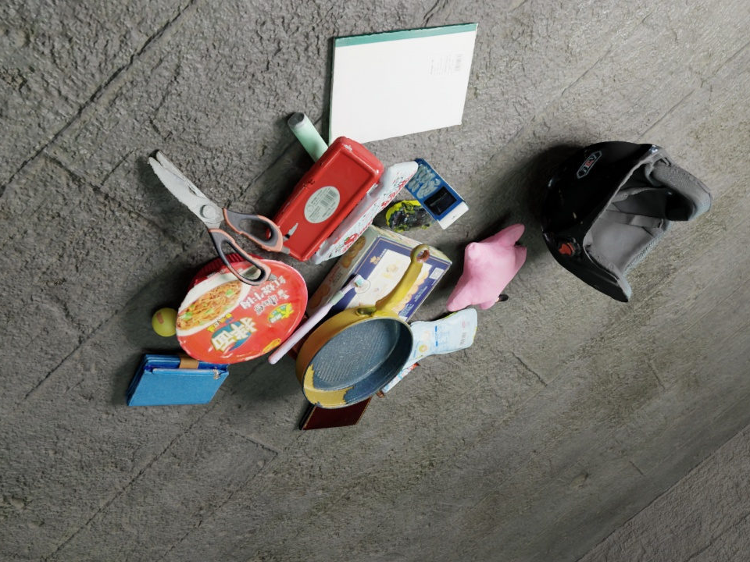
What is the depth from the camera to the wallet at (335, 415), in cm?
134.2
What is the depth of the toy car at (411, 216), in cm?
110.0
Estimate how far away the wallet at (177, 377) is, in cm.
109.0
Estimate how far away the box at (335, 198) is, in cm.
97.4
